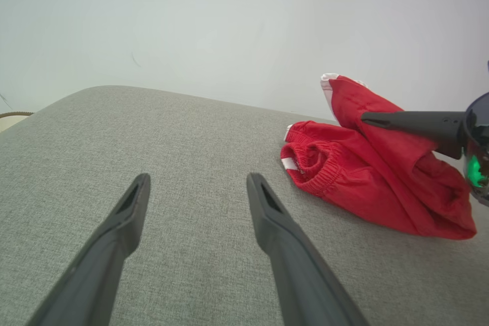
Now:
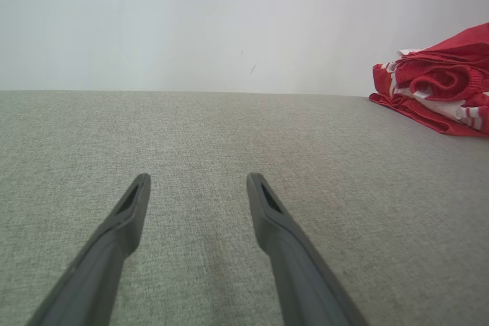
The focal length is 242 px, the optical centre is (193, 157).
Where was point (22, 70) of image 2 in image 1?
[174, 78]
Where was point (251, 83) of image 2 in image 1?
hidden
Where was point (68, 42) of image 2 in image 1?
[210, 64]
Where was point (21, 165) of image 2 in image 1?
[203, 133]
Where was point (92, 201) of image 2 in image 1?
[242, 157]
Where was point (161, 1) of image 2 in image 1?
[283, 43]
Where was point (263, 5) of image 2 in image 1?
[368, 53]
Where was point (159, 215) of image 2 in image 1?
[277, 170]
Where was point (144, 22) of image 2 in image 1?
[266, 56]
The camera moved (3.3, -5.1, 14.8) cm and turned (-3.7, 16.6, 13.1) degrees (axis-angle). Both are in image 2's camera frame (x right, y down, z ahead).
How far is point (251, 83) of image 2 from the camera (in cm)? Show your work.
Same point in image 1: hidden, so can't triangulate
Depth ≈ 53.6 cm
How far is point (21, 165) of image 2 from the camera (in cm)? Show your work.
Same point in image 1: (203, 133)
Lens distortion: small
With the camera's turn undone = (203, 133) rotated by (3.7, -16.6, -13.1) degrees = (124, 123)
Shift in x = 124 - 21 = 103 px
Pixels from centre = 124 - 193 = -69 px
Depth = (focal length × move right - pixels from centre × move ahead) / shift = (242 × 3.3 - (-69) × 14.8) / 103 = (798.6 - (-1021.2)) / 103 = 1819.8 / 103 = 17.7 cm
